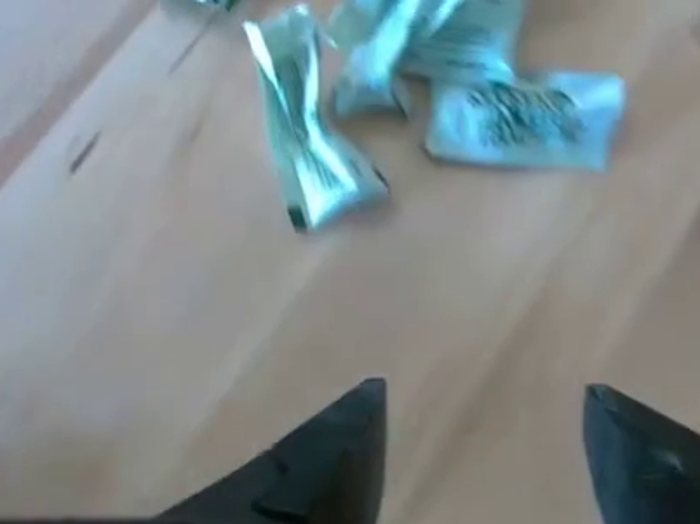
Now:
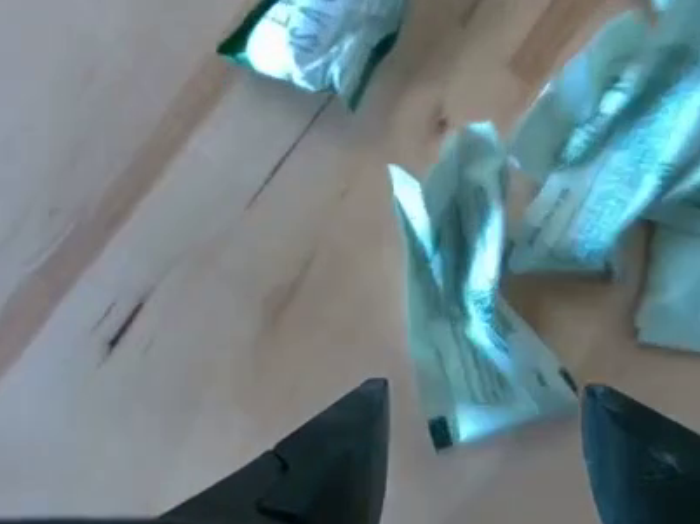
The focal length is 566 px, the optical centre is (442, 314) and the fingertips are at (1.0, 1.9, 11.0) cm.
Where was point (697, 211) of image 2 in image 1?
[450, 66]
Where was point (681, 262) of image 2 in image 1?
[446, 100]
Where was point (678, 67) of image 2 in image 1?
out of view
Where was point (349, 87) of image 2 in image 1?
out of view
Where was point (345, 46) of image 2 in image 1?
out of view
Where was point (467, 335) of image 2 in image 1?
[310, 149]
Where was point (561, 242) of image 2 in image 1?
[363, 83]
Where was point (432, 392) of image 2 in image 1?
[289, 189]
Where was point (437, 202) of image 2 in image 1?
[276, 49]
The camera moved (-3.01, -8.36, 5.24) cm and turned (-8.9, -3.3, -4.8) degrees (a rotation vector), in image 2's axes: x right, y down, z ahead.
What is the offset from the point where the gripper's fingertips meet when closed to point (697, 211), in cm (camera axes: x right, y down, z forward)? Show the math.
In image 1: (450, 66)
Lens distortion: small
Corrected for the turn = (450, 66) rotated by (8.9, 3.3, 4.8) degrees = (511, -45)
Shift in y = -45 − 211 = -256 px
Pixels from centre = -45 − 314 = -359 px
Depth = (focal length × move down − pixels from centre × move ahead) / shift = (566 × (-8.36) − (-359) × 5.24) / (-256) = (-4731.76 − (-1881.16)) / (-256) = -2850.6 / (-256) = 11.1 cm
Right of the camera = (x − centre x) × depth / focal length = (697 − 442) × 11.1 / 566 = 5.0 cm
Down from the camera = (y − centre y) × depth / focal length = (211 − 314) × 11.1 / 566 = -2.0 cm
From the fingertips = (right, down, depth) − fingertips = (5.0, -2.0, 11.1) − (1.0, 1.9, 11.0) = (4.0, -3.9, 0.1) cm
Would the fingertips close on that exact spot? no
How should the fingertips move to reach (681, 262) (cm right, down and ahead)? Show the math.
In image 1: (446, 100)
Lens distortion: small
Corrected for the turn = (446, 100) rotated by (8.9, 3.3, 4.8) degrees = (503, -6)
Shift in y = -6 − 262 = -268 px
Pixels from centre = -6 − 314 = -320 px
Depth = (focal length × move down − pixels from centre × move ahead) / shift = (566 × (-8.36) − (-320) × 5.24) / (-268) = (-4731.76 − (-1676.8)) / (-268) = -3054.96 / (-268) = 11.4 cm
Right of the camera = (x − centre x) × depth / focal length = (681 − 442) × 11.4 / 566 = 4.8 cm
Down from the camera = (y − centre y) × depth / focal length = (262 − 314) × 11.4 / 566 = -1.0 cm
From the fingertips = (right, down, depth) − fingertips = (4.8, -1.0, 11.4) − (1.0, 1.9, 11.0) = (3.8, -2.9, 0.4) cm
Would the fingertips close on that exact spot? no
